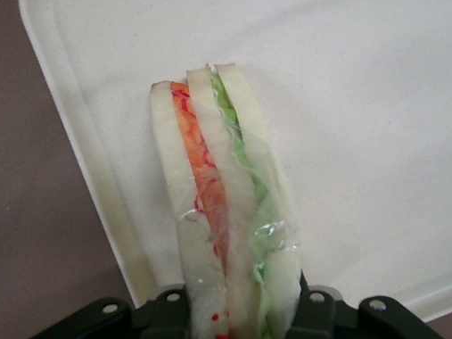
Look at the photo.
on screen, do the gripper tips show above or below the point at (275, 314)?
above
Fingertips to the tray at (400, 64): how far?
14.8 centimeters
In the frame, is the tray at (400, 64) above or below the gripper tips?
above
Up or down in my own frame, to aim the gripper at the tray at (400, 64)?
up
